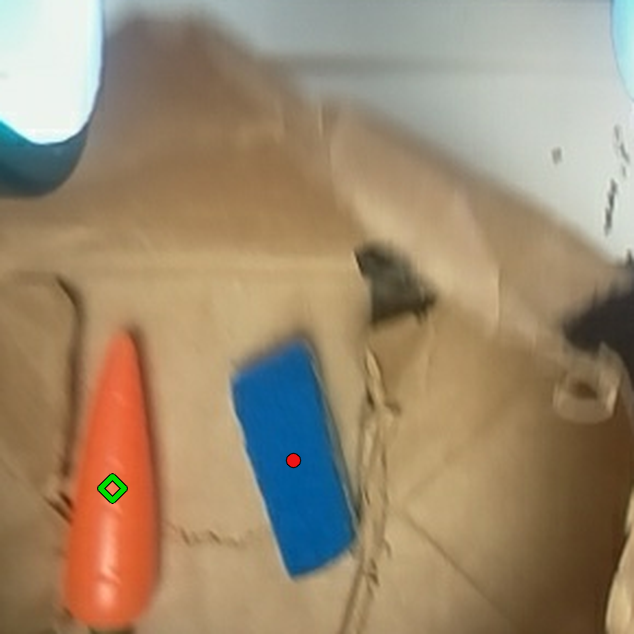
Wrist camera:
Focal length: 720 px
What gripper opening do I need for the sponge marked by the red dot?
Approximately 29 millimeters
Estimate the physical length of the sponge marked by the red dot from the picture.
Approximately 71 millimeters
